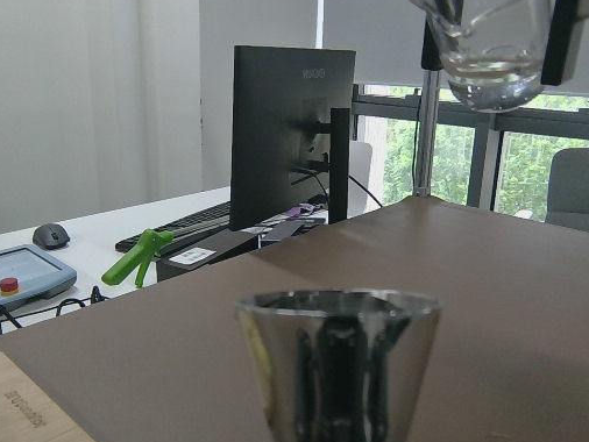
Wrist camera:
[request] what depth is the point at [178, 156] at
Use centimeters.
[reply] 252cm, roughly.
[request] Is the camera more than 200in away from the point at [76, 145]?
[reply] No.
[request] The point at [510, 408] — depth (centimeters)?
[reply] Estimated at 55cm.
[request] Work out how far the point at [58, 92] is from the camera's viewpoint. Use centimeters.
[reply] It's about 258cm away.
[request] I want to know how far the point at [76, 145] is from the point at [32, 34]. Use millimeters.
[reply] About 553mm apart.
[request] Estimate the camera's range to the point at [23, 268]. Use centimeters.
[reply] It's roughly 103cm from the lens.
